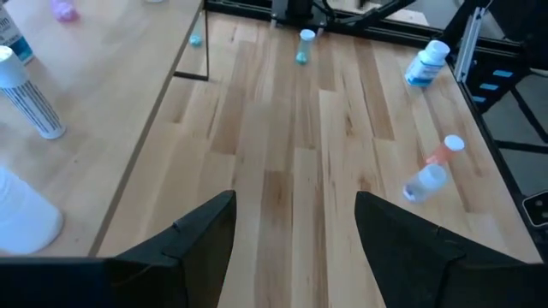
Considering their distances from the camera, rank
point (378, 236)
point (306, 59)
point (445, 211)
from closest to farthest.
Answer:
point (378, 236)
point (445, 211)
point (306, 59)

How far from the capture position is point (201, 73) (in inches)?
19.79

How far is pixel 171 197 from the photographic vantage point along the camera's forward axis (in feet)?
1.18

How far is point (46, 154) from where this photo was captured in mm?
211

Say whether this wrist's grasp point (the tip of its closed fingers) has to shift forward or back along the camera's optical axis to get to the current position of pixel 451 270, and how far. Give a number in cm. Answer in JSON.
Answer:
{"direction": "back", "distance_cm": 5.2}

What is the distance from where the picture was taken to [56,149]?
21.4cm

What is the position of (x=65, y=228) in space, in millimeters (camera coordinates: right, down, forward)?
(-141, 48, 183)

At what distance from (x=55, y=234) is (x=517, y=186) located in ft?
1.99

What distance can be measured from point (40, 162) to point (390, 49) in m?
0.67

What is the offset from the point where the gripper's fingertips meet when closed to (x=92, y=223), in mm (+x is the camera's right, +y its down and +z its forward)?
(-135, 27, 78)

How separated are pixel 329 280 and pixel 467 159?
1.106 feet

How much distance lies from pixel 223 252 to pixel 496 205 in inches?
19.77

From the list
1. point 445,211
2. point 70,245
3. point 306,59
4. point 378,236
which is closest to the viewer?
point 378,236

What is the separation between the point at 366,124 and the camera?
0.49 meters

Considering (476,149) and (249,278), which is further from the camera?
(476,149)

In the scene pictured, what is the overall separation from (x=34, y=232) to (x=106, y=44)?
211 millimetres

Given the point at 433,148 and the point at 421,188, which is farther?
the point at 433,148

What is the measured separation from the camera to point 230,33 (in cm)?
58.1

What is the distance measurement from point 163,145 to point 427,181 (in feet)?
1.23

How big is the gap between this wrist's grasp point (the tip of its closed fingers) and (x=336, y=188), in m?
0.31

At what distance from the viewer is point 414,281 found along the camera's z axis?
7.0cm

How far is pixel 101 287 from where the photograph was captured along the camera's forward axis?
34 mm

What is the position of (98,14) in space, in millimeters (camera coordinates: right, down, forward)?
(-204, -163, 315)

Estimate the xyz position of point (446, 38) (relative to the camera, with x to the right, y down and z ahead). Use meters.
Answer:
(0.400, -0.275, 0.642)

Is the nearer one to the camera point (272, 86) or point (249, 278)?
point (249, 278)

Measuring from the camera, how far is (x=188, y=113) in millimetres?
444

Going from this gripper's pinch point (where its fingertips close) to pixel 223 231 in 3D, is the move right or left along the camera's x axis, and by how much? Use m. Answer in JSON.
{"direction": "left", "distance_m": 0.026}
